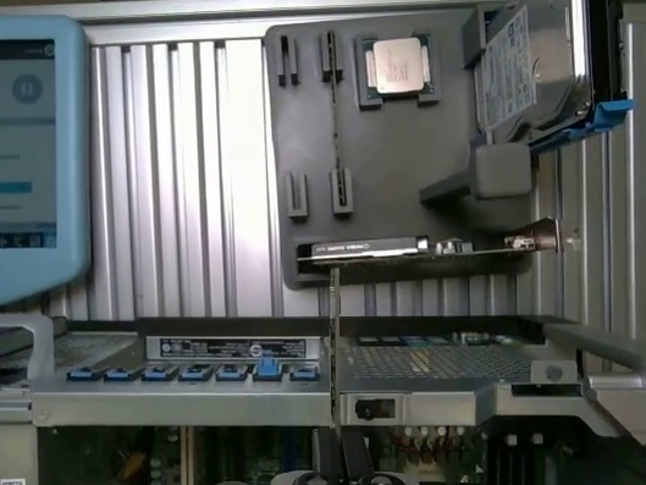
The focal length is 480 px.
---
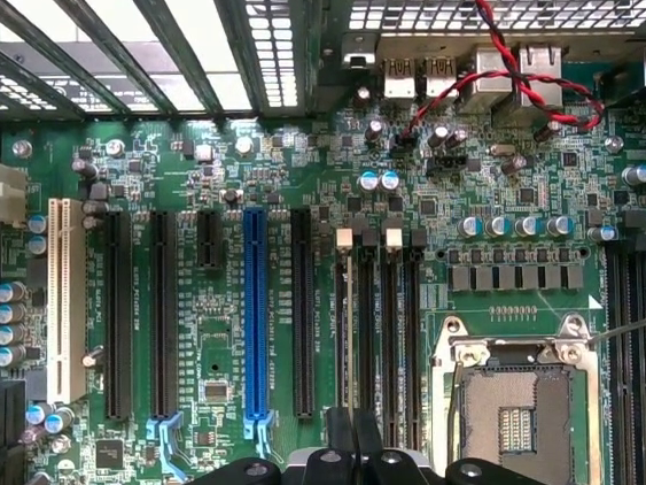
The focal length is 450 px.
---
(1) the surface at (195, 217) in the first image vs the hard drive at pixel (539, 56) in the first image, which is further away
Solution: The surface at (195, 217) in the first image.
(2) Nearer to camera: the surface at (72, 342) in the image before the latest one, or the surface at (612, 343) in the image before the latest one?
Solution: The surface at (612, 343) in the image before the latest one.
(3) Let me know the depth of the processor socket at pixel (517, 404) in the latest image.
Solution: 20.1 cm.
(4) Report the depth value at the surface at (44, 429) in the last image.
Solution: 19.1 cm.
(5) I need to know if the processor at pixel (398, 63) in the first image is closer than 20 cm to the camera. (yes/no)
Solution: No.
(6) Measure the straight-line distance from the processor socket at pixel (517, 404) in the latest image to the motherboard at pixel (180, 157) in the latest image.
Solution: 18.8 cm.
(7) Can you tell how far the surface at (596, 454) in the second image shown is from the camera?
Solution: 20.2 cm.
